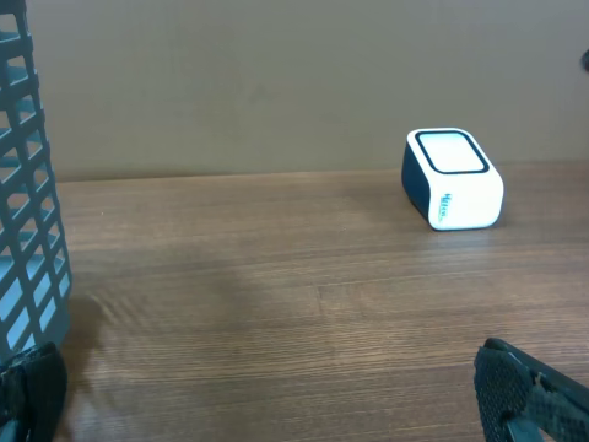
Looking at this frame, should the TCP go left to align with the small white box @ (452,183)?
No.

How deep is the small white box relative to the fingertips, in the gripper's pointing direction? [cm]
35.1 cm from the fingertips.

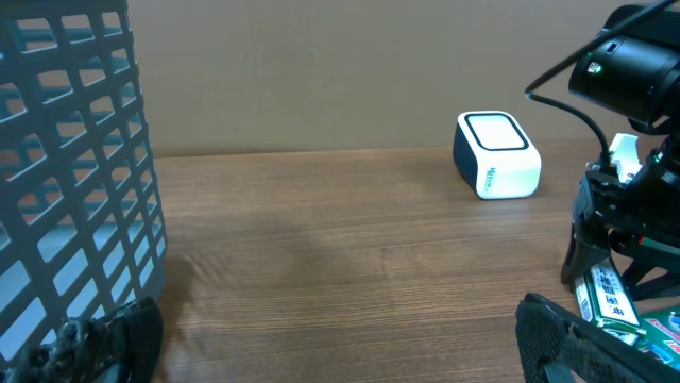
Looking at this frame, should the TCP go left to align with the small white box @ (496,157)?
No.

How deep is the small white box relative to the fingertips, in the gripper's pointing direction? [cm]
35.3 cm from the fingertips.

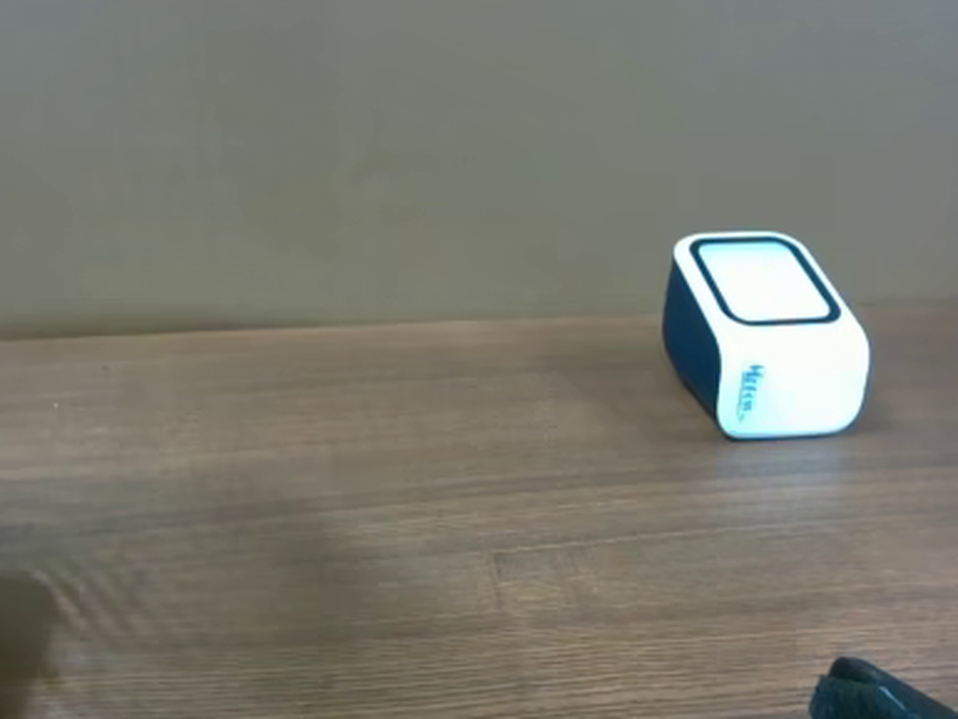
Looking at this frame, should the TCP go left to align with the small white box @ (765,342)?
No.

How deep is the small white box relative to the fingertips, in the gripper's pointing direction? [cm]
35.3 cm from the fingertips.

